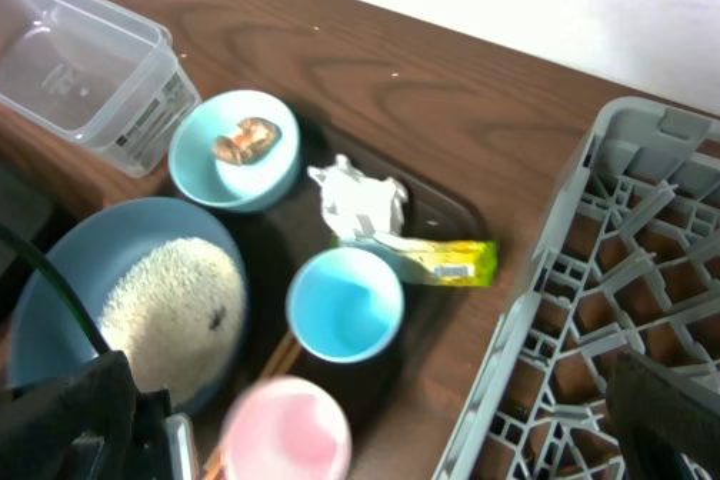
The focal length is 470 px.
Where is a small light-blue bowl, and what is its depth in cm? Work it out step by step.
Position in the image: (232, 187)
Edges: (169, 151), (297, 151)
Size in the image = 297 − 169 = 128 px
Actual size ≈ 12.4 cm
Depth = focal length × actual size ÷ size in the image = 470 × 12.4 ÷ 128 = 45.5 cm
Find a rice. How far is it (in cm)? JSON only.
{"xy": [172, 317], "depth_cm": 41.3}
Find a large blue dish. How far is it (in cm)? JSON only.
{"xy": [115, 237], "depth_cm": 42.1}
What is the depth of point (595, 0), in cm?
39.0
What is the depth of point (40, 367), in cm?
38.8
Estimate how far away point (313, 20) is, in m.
0.532
